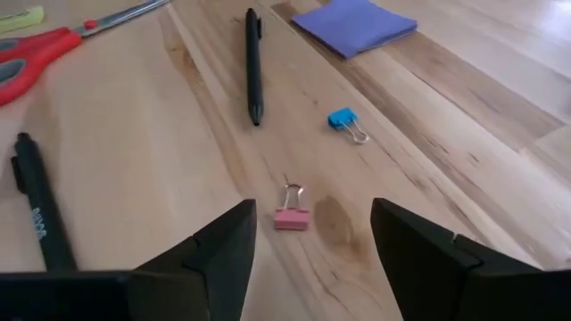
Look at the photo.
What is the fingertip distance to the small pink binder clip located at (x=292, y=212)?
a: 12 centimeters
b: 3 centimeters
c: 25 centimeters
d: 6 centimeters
b
